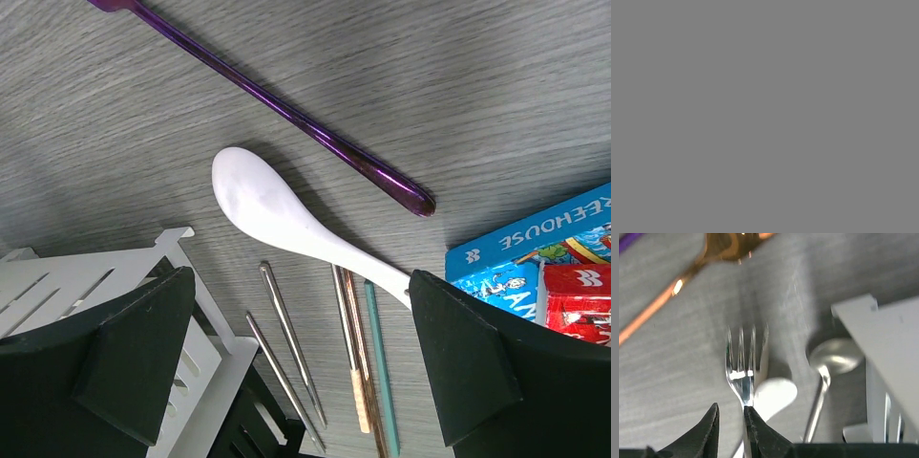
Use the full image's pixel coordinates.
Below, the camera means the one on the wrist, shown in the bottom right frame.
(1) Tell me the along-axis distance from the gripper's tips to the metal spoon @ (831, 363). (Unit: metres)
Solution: About 0.013 m, forward only.
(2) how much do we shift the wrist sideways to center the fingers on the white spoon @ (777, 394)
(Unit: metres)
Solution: From here, 0.027 m right.
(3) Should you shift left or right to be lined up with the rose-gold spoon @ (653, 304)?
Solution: The answer is left.
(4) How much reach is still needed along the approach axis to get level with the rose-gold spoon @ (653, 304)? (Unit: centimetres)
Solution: Roughly 3.4 cm ahead of the tips.
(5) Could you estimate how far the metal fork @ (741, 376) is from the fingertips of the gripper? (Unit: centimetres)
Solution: Distance is 2.0 cm.
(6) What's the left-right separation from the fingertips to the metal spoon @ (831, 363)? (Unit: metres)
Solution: Maybe 0.057 m right.
